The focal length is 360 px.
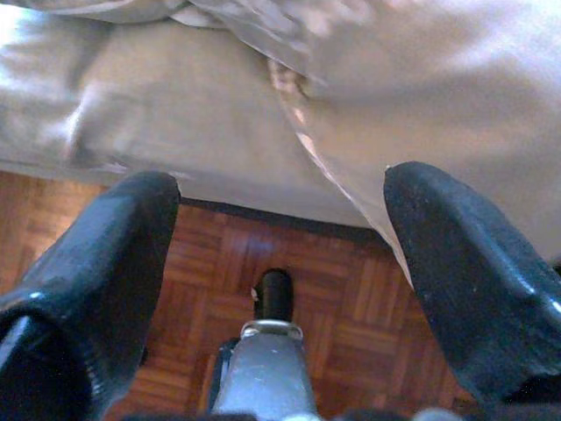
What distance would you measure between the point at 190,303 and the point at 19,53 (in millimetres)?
538

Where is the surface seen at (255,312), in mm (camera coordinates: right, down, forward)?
(-42, 203, 671)

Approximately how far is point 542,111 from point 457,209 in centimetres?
9.8

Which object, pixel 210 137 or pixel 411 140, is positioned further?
pixel 210 137

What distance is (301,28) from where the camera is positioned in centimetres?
17.1

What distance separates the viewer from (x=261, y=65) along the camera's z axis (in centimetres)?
24.2

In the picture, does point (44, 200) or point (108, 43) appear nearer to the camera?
point (108, 43)

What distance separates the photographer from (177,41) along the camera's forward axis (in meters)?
0.24

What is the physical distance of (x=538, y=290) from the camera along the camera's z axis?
0.06 m

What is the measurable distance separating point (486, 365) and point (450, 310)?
0.01m

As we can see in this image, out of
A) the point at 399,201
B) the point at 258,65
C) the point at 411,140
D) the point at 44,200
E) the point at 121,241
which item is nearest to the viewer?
the point at 121,241

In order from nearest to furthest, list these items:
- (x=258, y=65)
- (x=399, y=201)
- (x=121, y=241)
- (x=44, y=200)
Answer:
1. (x=121, y=241)
2. (x=399, y=201)
3. (x=258, y=65)
4. (x=44, y=200)

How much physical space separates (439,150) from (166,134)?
7.80 inches

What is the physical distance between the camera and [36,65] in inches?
10.06

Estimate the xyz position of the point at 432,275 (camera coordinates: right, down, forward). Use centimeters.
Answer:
(3.5, 1.6, 7.8)

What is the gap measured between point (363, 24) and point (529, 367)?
0.14m

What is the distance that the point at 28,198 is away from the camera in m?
0.69

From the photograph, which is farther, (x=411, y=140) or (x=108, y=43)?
(x=108, y=43)

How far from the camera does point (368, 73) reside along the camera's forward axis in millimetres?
160

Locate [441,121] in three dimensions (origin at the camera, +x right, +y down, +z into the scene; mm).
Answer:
(74, -38, 157)

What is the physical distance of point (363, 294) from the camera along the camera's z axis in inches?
27.23

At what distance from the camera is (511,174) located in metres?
0.15

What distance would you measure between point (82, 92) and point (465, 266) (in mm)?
282
